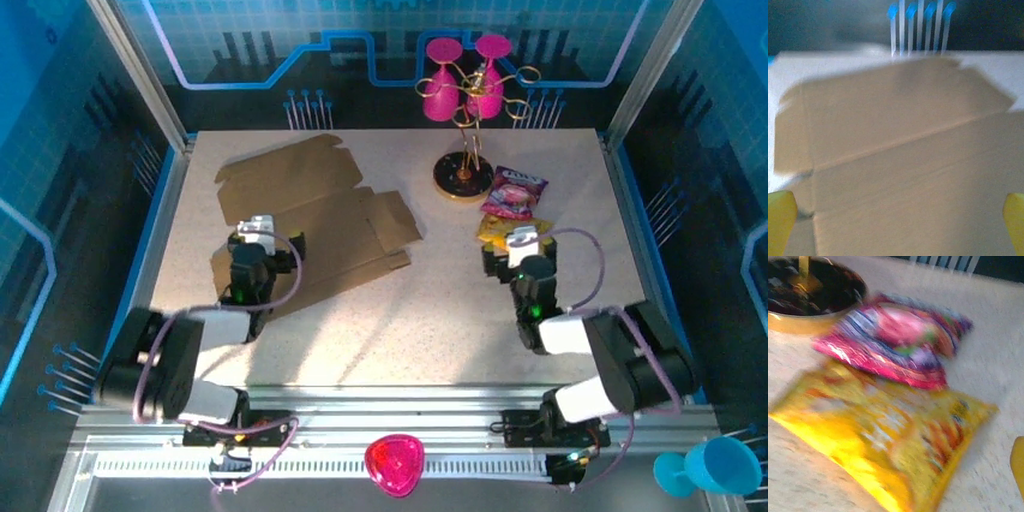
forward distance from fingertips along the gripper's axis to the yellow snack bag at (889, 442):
6.1 centimeters
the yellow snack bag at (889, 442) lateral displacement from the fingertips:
right by 0.7 centimeters
